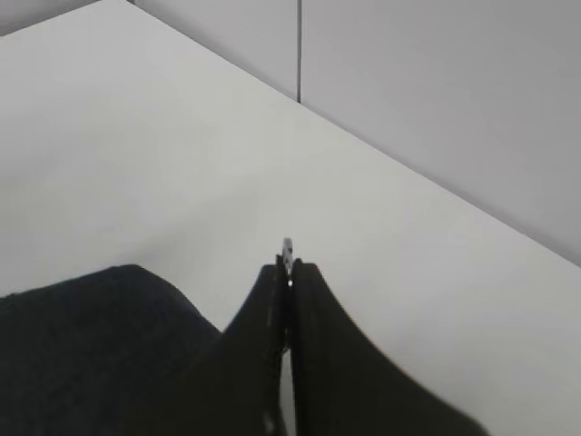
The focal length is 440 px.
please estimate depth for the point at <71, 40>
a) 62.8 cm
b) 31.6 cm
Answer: a) 62.8 cm
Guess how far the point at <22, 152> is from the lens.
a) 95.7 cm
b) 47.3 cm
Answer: b) 47.3 cm
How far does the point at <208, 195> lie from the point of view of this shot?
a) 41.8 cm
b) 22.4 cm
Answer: a) 41.8 cm
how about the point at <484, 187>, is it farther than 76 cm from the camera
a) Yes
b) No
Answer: b) No
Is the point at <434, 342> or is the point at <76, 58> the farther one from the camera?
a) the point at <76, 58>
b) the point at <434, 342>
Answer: a) the point at <76, 58>
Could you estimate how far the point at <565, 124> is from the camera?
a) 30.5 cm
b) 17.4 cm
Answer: a) 30.5 cm
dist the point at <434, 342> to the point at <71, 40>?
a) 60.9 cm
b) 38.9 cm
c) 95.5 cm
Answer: a) 60.9 cm
